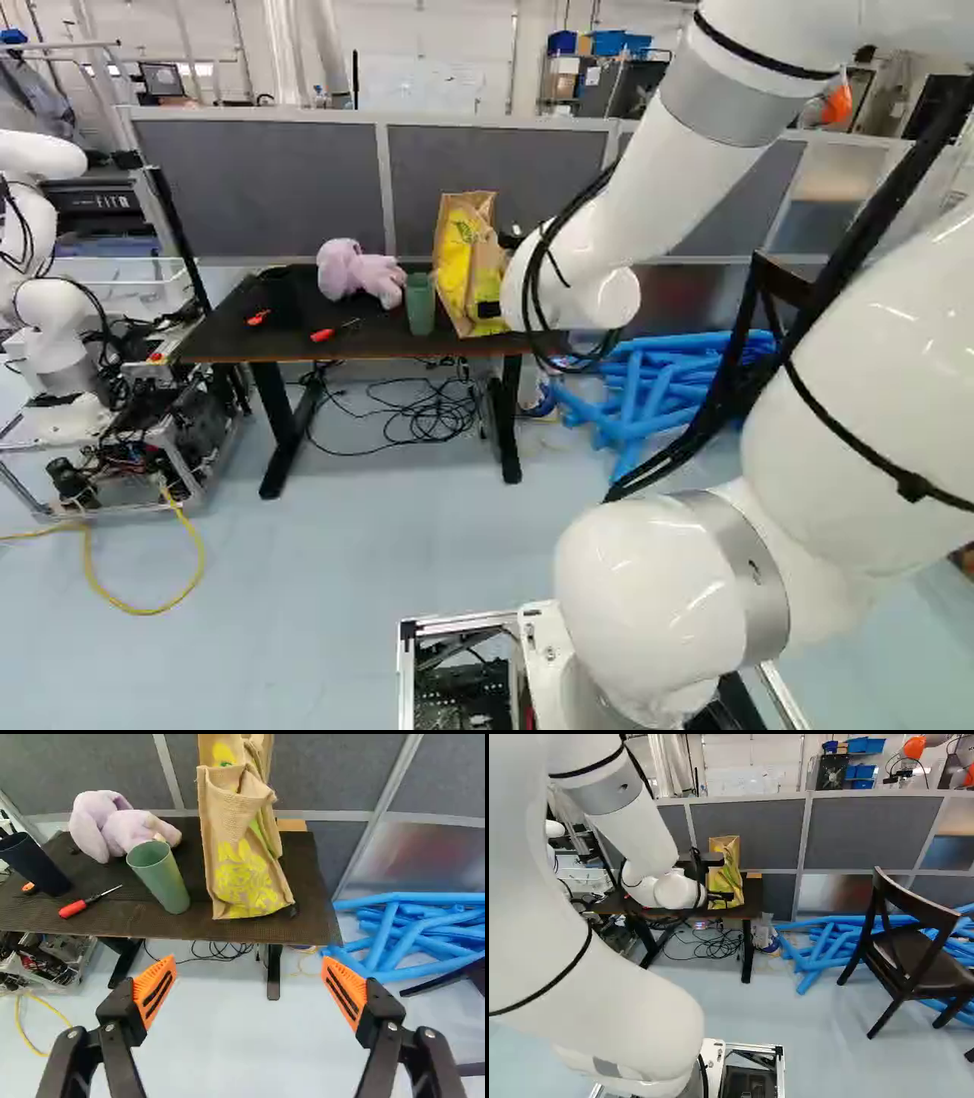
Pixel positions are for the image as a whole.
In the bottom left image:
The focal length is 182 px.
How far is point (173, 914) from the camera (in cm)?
48.9
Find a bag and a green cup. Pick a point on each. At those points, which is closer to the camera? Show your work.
Bag: pixel (247, 866), depth ≈ 30.2 cm
Green cup: pixel (158, 878), depth ≈ 38.0 cm
Depths: 30.2 < 38.0
Closer: bag
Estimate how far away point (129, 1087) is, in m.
0.078
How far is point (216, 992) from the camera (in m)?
0.980
